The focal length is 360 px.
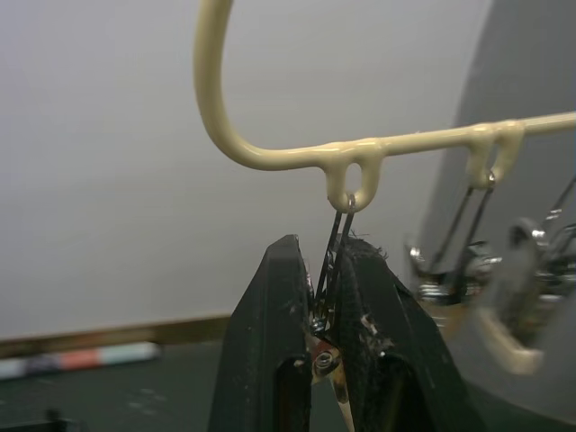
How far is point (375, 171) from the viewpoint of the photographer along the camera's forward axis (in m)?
0.096

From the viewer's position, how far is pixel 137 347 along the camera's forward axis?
0.962m

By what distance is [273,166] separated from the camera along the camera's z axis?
0.088m

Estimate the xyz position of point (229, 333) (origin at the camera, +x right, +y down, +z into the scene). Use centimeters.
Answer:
(-1.0, 2.3, 6.6)

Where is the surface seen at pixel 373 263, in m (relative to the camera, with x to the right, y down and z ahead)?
(0.020, 0.012, 0.080)

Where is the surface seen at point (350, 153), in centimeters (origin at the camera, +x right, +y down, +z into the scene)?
(1.8, -1.5, 9.1)

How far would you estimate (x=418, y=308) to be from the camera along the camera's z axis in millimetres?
69

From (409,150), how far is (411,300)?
0.153 ft

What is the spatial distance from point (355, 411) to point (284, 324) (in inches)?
0.95

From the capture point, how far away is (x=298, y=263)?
80mm

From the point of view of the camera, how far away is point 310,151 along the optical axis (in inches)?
3.51

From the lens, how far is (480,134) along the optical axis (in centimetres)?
10.2

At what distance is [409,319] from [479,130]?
2.60 inches

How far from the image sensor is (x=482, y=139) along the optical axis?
0.334ft

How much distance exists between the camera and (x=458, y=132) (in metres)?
0.103
